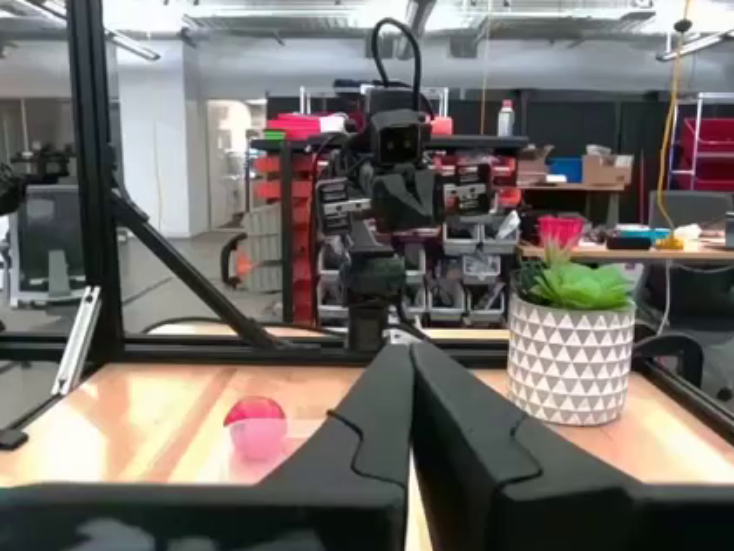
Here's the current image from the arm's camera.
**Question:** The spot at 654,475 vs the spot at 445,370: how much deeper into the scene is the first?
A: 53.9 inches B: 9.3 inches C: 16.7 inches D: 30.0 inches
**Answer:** C

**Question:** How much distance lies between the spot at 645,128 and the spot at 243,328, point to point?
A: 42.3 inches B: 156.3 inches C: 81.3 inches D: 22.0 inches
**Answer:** B

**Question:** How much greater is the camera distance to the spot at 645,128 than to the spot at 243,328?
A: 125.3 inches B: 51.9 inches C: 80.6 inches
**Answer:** A

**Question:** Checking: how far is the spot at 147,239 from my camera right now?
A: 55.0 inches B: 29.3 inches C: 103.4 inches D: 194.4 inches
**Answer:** B

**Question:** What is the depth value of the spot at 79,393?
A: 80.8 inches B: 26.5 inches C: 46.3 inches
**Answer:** B

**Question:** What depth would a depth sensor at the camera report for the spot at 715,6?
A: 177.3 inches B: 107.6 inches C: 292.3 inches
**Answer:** A

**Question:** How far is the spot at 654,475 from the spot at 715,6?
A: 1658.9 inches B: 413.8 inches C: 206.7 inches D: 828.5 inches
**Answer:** C

